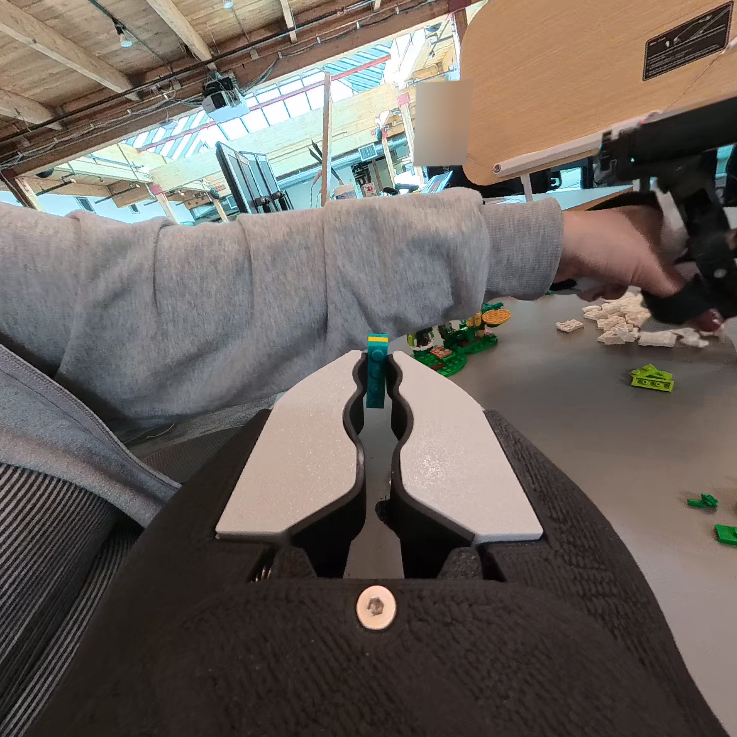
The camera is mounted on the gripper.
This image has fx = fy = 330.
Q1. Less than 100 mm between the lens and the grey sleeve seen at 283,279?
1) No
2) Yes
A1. 1)

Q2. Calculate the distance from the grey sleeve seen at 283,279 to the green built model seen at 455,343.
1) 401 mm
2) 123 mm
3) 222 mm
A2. 3)

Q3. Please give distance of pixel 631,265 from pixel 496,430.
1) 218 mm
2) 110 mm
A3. 1)

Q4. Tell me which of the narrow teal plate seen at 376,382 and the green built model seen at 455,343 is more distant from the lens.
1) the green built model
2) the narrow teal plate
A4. 1)

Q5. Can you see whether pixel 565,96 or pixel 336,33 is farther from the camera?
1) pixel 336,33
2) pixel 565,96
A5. 1)

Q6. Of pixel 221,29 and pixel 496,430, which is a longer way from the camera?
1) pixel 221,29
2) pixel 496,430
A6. 1)

